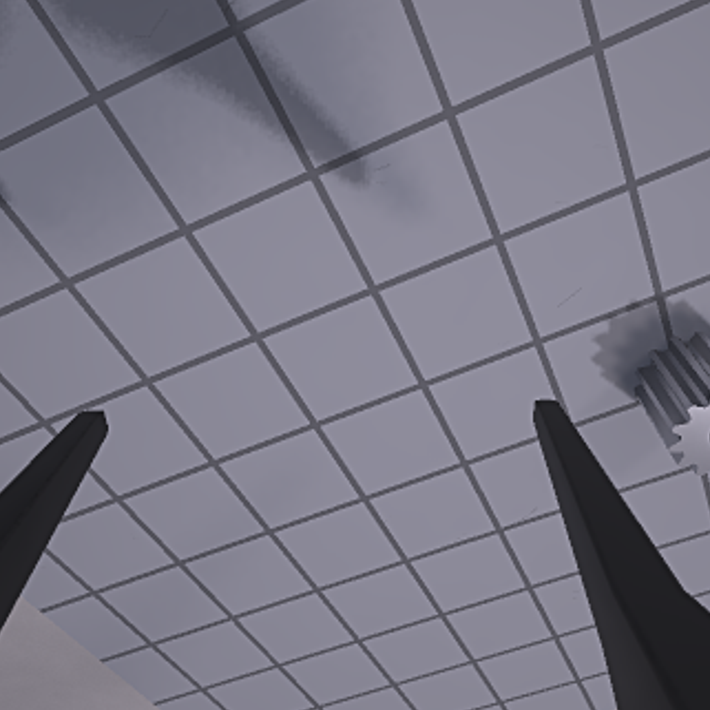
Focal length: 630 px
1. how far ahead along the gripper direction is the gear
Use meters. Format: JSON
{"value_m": 0.032}
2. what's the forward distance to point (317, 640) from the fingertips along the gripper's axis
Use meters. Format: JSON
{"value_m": 0.057}
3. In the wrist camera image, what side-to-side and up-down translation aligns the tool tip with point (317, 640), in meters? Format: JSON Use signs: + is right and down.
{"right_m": -0.014, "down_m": 0.145}
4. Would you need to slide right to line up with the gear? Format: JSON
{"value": true}
